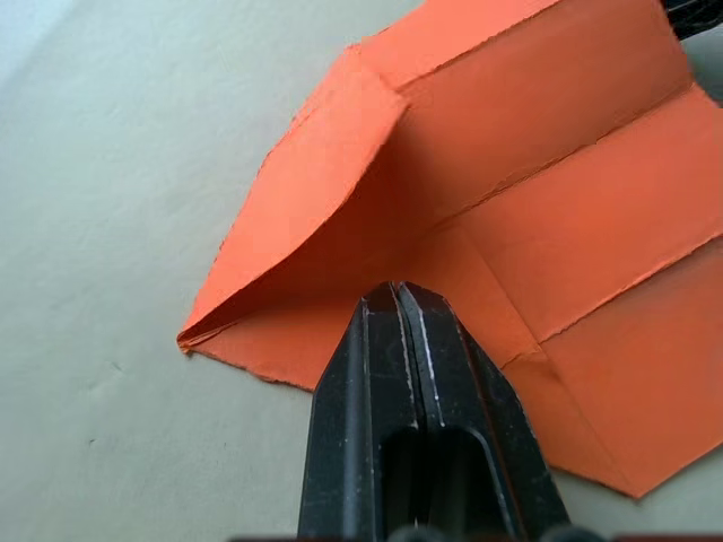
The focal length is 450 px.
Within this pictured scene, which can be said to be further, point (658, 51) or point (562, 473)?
point (658, 51)

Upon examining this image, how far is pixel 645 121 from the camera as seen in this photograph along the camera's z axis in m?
0.11

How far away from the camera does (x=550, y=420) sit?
3.50 inches

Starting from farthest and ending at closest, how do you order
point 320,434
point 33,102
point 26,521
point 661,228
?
point 33,102 > point 661,228 > point 26,521 > point 320,434

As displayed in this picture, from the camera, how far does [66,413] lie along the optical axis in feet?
0.30

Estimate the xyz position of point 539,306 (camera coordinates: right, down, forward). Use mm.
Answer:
(39, 8, 98)

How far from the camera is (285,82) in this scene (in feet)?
0.44

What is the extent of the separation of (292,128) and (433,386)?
0.09 meters

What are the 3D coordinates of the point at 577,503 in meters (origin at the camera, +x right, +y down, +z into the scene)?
(0.042, 0.045, 0.085)

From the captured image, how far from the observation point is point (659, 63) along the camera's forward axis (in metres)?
0.12

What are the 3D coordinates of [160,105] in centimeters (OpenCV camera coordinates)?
(-5.9, -4.8, 12.8)

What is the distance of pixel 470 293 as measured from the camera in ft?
0.33

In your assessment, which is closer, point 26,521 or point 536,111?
point 26,521

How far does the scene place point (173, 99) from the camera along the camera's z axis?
0.424 feet

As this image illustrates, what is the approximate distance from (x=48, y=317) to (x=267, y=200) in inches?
2.22

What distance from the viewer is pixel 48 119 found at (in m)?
0.12

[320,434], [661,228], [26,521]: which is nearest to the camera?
[320,434]

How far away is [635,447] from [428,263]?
56mm

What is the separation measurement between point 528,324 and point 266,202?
67mm

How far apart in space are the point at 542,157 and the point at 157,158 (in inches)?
3.97

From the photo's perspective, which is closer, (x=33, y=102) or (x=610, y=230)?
(x=610, y=230)

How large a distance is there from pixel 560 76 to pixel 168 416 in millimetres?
121

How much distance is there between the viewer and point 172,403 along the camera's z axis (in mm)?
93
